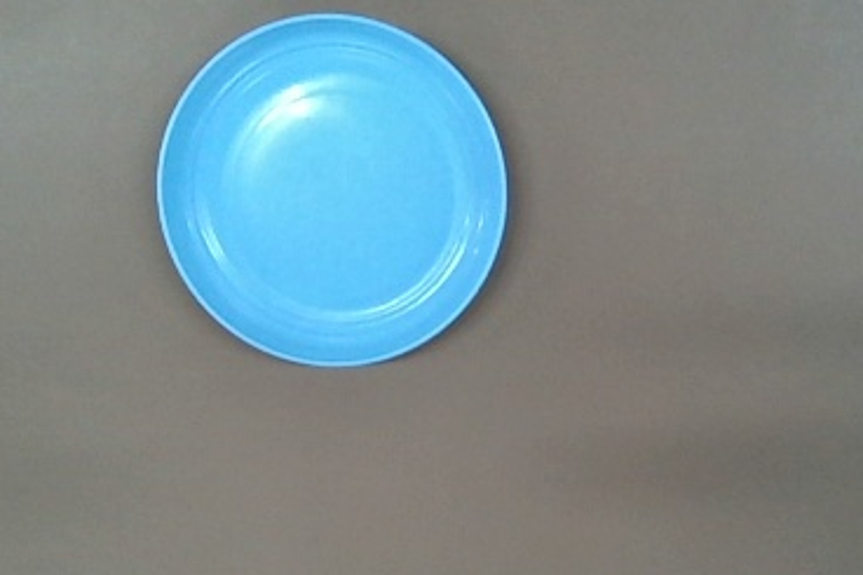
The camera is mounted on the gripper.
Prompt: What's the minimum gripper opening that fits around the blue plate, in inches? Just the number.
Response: 7.8

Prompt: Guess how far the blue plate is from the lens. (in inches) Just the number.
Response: 20.9

